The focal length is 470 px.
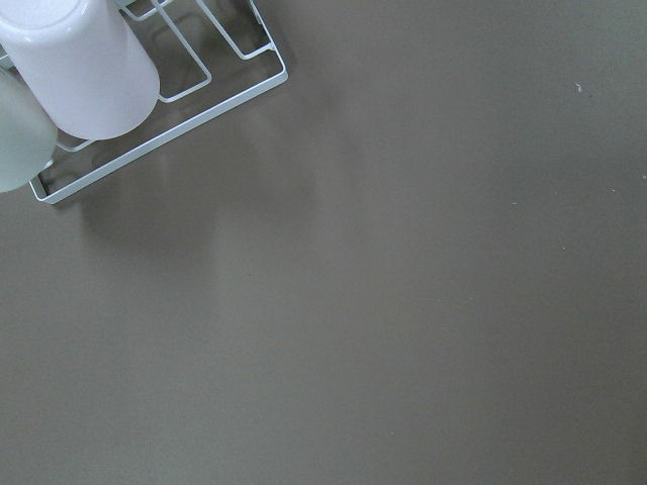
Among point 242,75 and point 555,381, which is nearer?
point 555,381

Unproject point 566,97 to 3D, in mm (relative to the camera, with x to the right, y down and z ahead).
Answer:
(190, -116, 367)

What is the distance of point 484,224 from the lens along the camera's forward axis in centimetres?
36.3

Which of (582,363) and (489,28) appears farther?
(489,28)

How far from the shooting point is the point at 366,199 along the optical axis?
1.221ft

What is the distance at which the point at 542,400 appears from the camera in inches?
13.67

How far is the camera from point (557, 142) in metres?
0.364

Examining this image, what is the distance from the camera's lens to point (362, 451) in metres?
0.354

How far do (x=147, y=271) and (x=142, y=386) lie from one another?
0.300 feet

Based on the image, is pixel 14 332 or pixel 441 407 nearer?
pixel 441 407

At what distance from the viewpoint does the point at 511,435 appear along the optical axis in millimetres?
347

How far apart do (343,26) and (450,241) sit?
197mm

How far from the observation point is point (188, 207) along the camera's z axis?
15.09 inches

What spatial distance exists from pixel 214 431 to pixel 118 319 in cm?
11.8

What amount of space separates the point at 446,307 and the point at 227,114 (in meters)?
0.234

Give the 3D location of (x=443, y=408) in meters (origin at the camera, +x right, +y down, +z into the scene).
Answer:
(0.089, 0.123, 0.352)

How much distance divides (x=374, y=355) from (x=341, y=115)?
0.629ft

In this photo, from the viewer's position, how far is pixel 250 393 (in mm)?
365

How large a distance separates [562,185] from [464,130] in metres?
0.085

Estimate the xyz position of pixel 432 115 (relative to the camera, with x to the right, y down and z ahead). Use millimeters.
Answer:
(86, -103, 374)

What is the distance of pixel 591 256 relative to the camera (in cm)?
35.4
